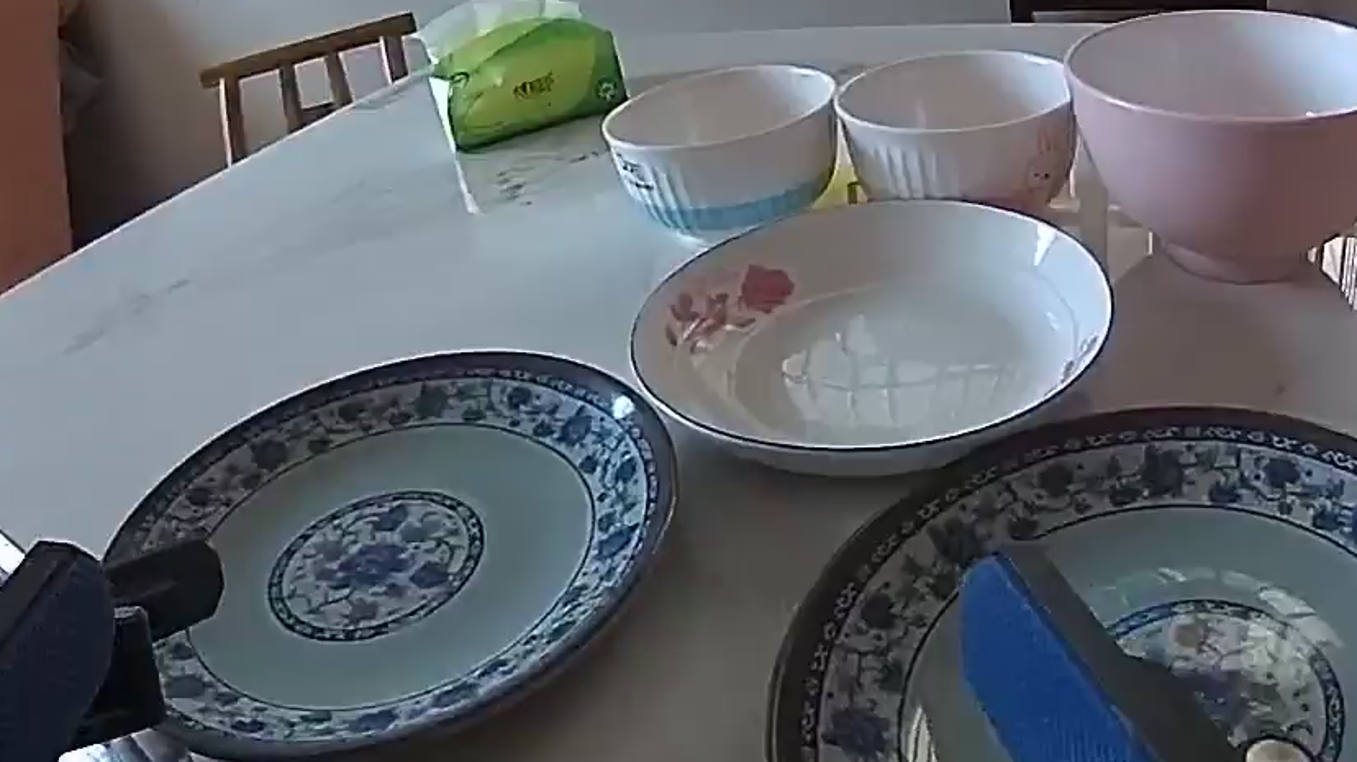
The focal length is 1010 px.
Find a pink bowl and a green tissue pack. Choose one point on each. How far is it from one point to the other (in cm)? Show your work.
Pink bowl: pixel (1236, 131), depth ≈ 23.4 cm
Green tissue pack: pixel (517, 64), depth ≈ 66.1 cm
Difference across the image ≈ 22.9 cm
Depth difference = 66.1 - 23.4 = 42.7 cm
Straight-line distance = sqrt(difference across the image^2 + depth difference^2) = sqrt(22.9^2 + 42.7^2) = 48.5 cm
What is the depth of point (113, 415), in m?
0.432
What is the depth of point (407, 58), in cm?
172.8
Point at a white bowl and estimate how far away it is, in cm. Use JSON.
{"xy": [717, 154], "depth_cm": 37.8}
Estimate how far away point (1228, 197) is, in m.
0.250
